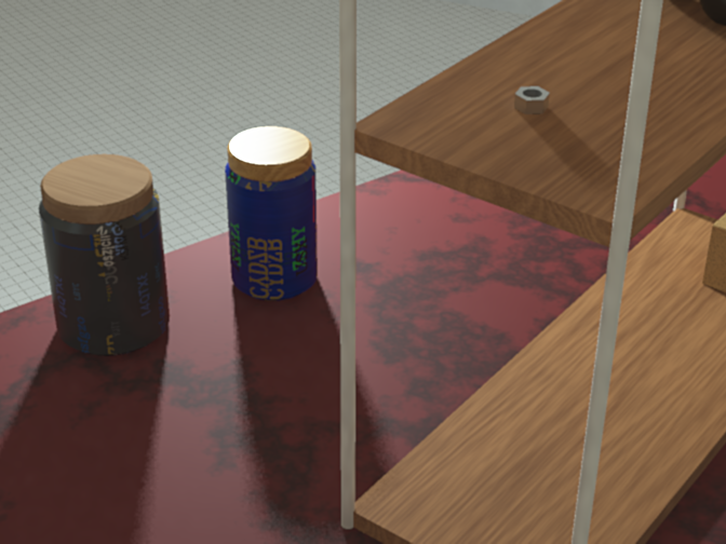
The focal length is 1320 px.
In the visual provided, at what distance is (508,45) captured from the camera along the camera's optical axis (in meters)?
0.768

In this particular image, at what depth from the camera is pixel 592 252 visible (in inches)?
43.45

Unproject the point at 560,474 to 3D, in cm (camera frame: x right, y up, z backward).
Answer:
(12.8, -13.1, -85.6)

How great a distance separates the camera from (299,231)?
100.9 centimetres

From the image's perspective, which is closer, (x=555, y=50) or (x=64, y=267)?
(x=555, y=50)

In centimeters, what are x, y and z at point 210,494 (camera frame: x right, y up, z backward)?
(-9.9, -14.4, -85.9)

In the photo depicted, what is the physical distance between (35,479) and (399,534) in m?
0.245

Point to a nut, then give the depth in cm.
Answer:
(532,99), 69.0 cm

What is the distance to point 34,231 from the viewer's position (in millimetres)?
2602

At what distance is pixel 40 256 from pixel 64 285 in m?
1.630

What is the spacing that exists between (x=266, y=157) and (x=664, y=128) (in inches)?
14.81

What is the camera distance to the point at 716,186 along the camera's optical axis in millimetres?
1197

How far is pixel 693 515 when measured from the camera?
0.844 m

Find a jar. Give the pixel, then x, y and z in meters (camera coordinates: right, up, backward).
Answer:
(271,213), at (-0.068, 0.044, -0.990)

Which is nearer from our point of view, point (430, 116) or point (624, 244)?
point (624, 244)

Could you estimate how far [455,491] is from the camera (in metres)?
0.843

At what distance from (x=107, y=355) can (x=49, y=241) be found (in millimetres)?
99

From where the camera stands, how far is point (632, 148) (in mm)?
575
